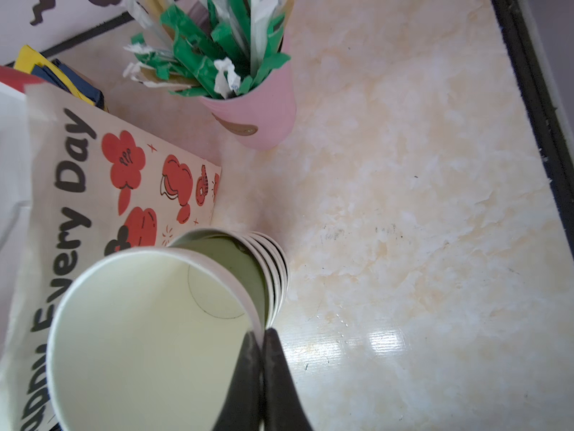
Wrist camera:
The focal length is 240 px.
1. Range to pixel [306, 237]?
Around 35.2 centimeters.
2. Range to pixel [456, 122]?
Around 33.7 centimeters.
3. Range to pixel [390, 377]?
Around 34.3 centimeters.
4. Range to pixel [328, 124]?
Around 35.0 centimeters.
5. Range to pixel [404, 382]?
Around 34.2 centimeters.
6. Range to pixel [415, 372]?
Around 34.1 centimeters.
